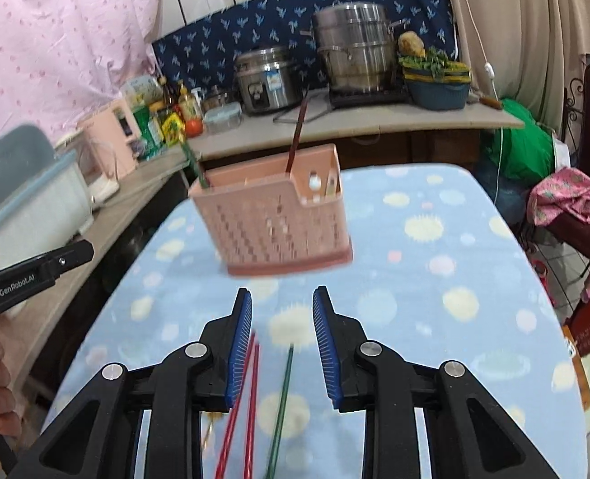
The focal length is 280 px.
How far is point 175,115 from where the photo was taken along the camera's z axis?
40.55 inches

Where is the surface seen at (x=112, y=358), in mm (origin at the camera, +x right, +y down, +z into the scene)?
(-263, 178, 318)

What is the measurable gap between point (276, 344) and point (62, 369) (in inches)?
26.76

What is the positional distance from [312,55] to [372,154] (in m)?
0.620

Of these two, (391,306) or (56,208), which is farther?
(56,208)

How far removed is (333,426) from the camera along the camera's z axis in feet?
0.712

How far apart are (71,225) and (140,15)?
3.646ft

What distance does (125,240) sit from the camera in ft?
2.253

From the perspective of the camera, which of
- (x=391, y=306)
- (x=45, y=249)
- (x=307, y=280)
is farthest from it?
(x=45, y=249)

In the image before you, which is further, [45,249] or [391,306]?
[45,249]

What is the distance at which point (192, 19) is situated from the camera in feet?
3.356

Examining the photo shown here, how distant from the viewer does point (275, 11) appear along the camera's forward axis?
91.6 centimetres

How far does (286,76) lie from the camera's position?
0.912m

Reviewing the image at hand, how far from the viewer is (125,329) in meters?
0.361

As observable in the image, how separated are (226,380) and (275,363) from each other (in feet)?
0.774

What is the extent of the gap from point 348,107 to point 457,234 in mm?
675

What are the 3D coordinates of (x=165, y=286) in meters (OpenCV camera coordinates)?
(-0.211, 0.080, 0.421)

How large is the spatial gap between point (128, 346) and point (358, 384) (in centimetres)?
38.9

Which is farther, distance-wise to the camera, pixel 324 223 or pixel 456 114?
pixel 456 114

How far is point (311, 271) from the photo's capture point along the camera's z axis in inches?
14.96

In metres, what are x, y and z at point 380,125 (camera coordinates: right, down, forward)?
(0.235, -0.307, 0.694)

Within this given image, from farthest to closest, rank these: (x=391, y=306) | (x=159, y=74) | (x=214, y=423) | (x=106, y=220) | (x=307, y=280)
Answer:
(x=159, y=74) → (x=106, y=220) → (x=307, y=280) → (x=391, y=306) → (x=214, y=423)

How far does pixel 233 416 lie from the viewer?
0.783 feet
